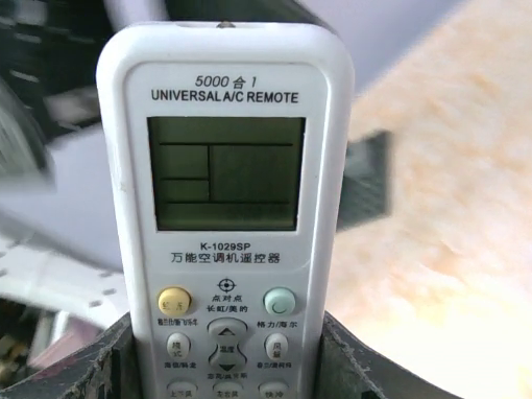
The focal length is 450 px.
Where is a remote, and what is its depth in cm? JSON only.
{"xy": [225, 94], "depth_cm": 8.6}
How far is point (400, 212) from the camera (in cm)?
50.0
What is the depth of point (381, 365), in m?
0.096
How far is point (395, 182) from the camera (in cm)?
52.5
